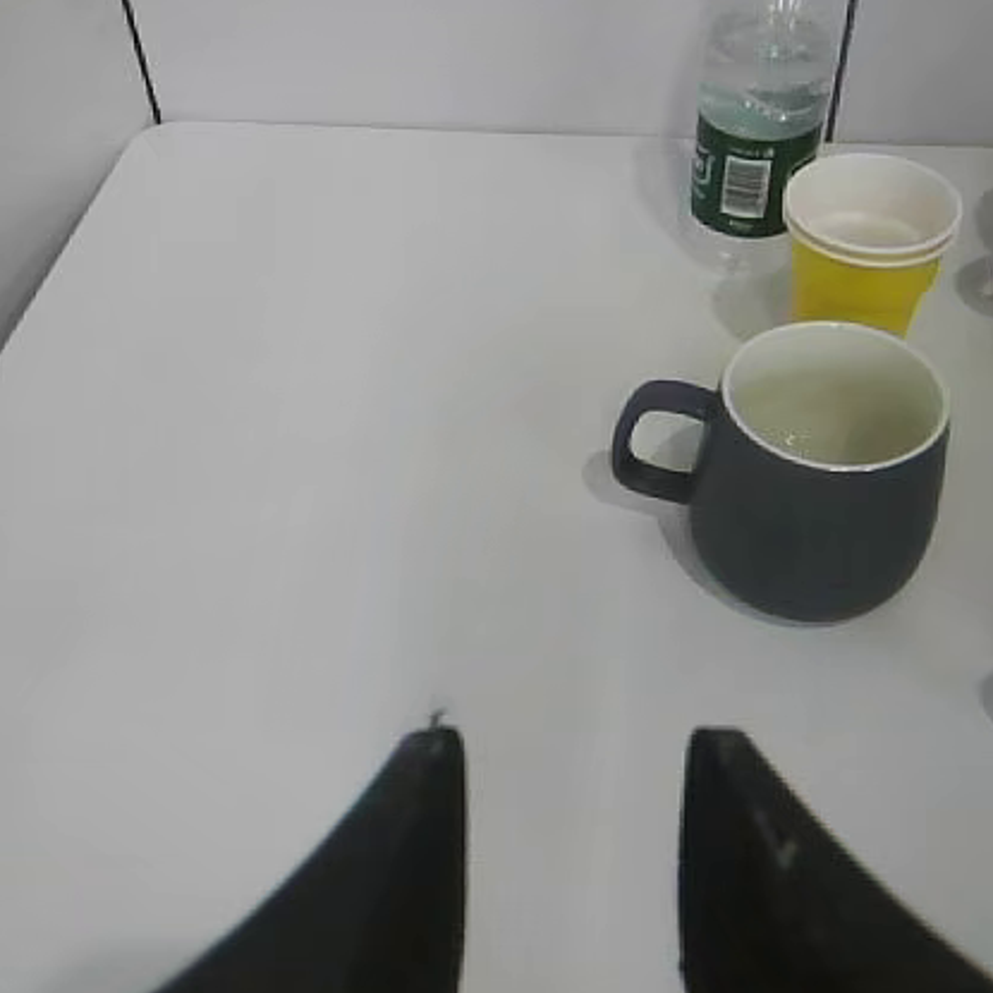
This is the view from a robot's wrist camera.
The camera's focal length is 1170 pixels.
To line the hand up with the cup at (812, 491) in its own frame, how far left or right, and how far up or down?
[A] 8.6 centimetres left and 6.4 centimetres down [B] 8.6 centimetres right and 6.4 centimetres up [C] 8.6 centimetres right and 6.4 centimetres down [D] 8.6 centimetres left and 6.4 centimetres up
C
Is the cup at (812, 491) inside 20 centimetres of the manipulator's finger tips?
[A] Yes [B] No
B
